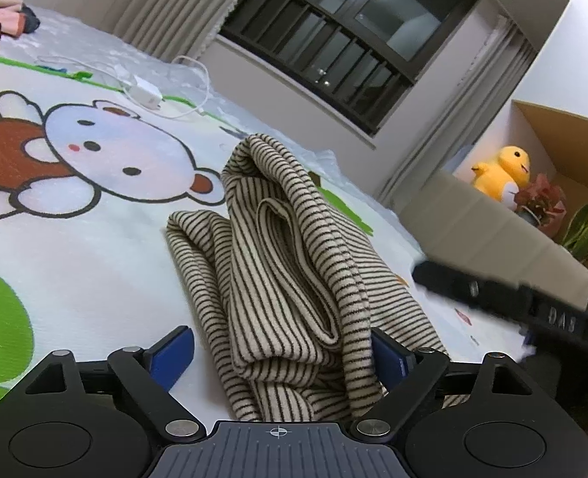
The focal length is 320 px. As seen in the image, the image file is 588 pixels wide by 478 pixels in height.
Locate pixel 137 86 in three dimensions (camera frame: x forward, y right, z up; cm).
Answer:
(39.8, -22.5, 22.8)

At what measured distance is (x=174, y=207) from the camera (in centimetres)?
23.7

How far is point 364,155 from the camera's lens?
2.063 meters

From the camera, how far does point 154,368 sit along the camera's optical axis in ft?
0.313

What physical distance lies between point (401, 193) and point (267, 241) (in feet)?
6.619

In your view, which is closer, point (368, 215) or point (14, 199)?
point (14, 199)

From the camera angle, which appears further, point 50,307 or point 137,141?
point 137,141

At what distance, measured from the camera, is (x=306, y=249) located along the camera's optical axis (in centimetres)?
13.9

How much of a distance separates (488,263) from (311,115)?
147.1cm

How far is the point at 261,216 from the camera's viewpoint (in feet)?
0.507

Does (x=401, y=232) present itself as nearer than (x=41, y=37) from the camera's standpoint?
No

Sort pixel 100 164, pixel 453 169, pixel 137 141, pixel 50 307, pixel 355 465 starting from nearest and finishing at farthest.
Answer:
pixel 355 465 < pixel 50 307 < pixel 100 164 < pixel 137 141 < pixel 453 169

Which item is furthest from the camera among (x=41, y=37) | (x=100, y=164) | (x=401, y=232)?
(x=401, y=232)

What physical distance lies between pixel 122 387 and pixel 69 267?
0.088 m

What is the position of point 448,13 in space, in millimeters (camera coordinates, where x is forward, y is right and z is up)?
(1702, 1119, 1622)

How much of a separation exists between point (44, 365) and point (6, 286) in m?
0.054

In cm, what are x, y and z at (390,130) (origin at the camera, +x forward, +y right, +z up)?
(200.4, 64.5, 72.0)

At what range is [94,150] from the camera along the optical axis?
22.4 cm

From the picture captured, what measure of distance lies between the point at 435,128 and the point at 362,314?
2132 millimetres

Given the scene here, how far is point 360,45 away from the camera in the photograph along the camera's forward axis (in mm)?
1870

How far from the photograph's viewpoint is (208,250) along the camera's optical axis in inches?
7.12

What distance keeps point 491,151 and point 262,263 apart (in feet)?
5.006

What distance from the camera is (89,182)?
0.619ft
